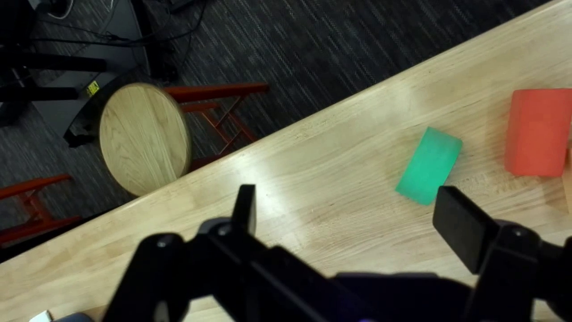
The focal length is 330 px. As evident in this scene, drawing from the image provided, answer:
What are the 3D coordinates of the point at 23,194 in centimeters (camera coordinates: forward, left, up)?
(207.8, 166.2, -21.2)

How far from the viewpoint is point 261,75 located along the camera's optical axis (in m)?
1.469

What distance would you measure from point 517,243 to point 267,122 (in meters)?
1.427

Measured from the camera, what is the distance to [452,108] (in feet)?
1.118

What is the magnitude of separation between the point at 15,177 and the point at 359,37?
245.3 centimetres

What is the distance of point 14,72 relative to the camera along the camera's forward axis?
5.652 feet

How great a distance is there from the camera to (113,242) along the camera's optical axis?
0.575 meters

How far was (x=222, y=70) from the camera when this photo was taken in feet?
5.042

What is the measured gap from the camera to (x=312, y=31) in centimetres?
134.2

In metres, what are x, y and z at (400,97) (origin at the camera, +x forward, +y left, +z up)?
(0.357, -0.124, 0.069)

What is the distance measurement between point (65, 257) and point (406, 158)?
653mm

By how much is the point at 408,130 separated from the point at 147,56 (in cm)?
142.5

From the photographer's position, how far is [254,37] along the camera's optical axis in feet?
4.729

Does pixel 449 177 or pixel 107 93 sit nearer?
pixel 449 177

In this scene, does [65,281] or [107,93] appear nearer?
[65,281]

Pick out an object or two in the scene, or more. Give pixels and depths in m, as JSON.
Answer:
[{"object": "red block", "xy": [538, 132], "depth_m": 0.285}, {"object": "wooden table", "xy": [313, 147], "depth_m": 0.404}, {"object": "green half-round block", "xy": [429, 165], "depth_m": 0.323}]

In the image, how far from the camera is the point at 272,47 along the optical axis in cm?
141.9

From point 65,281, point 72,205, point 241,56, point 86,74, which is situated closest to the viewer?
point 65,281
